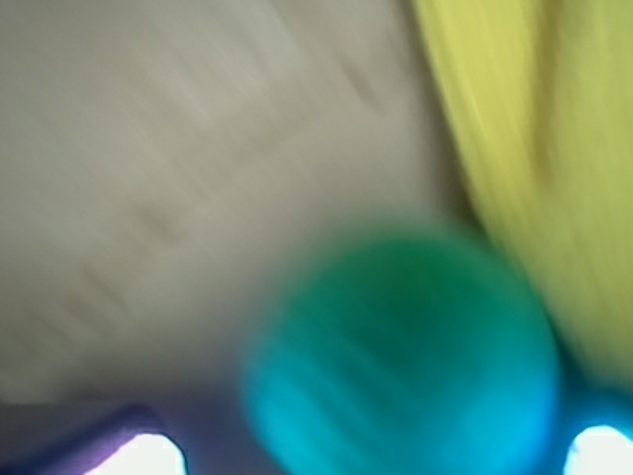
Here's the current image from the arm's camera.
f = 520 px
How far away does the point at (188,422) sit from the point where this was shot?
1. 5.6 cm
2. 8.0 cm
2. 8.0 cm
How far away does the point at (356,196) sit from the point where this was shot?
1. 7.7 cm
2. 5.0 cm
1. 7.7 cm
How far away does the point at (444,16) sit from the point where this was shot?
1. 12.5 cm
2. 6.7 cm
2. 6.7 cm
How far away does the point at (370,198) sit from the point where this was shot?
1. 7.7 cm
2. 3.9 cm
1. 7.7 cm
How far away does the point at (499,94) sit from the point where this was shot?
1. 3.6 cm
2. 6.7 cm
2. 6.7 cm
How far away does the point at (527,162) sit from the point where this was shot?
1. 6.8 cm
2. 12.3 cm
1. 6.8 cm
